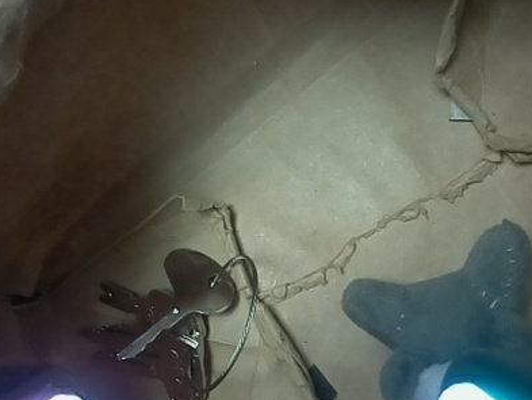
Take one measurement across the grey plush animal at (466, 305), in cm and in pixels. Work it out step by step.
Real size ≈ 4.7 cm
Opposite edges: (382, 341), (531, 279)
Apparent size = sqrt((531 - 382)^2 + (341 - 279)^2) = 161 px
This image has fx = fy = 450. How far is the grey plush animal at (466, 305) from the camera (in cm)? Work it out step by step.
Distance from the camera = focal length * real size / apparent size = 450 * 4.7 / 161 = 13.1 cm
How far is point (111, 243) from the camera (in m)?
0.193
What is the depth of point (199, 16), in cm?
15.7
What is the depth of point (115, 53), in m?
0.149
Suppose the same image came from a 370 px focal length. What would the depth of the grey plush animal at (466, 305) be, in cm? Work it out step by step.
Distance from the camera = focal length * real size / apparent size = 370 * 4.7 / 161 = 10.8 cm
